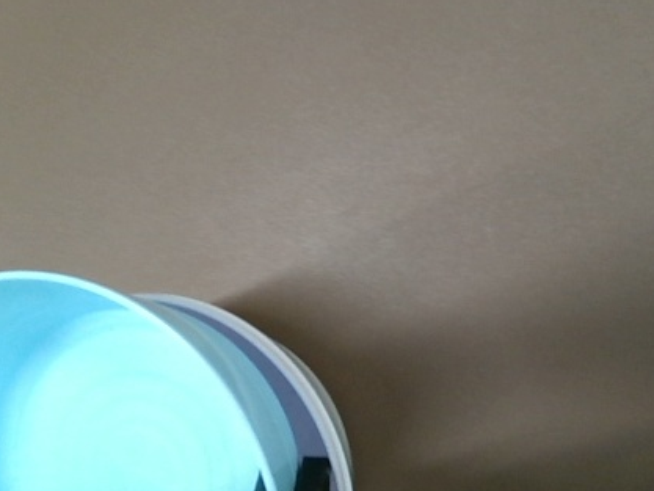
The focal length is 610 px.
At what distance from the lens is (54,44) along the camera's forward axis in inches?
9.46

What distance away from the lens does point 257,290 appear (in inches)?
8.41

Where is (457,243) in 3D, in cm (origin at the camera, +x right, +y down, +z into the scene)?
(4.2, 0.0, 19.6)

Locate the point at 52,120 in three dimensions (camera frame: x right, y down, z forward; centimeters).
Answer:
(-10.6, -4.9, 23.9)

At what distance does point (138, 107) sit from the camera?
22.9 cm

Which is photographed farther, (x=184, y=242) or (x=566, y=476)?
(x=184, y=242)

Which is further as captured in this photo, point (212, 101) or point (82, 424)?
point (212, 101)

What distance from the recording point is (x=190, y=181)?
0.22 metres

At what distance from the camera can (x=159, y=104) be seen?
227 millimetres

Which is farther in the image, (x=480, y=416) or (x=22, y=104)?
(x=22, y=104)

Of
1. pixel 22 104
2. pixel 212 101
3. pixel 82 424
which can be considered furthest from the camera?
pixel 22 104

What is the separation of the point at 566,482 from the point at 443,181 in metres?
0.10

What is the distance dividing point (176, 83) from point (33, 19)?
70 millimetres

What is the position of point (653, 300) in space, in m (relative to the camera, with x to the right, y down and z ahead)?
(0.099, 0.017, 0.180)

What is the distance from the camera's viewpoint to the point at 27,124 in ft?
0.79

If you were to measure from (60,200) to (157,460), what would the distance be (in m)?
0.12

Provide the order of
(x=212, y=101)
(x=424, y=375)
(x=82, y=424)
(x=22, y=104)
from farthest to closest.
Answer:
(x=22, y=104) > (x=212, y=101) > (x=424, y=375) > (x=82, y=424)

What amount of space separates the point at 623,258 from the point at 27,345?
0.582ft

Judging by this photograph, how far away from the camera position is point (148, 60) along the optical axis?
22.9 cm

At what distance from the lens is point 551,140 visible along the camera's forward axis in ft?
0.62

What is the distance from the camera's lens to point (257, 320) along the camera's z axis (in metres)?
0.21

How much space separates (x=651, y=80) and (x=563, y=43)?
2.9 cm

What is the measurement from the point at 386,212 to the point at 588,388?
0.08m
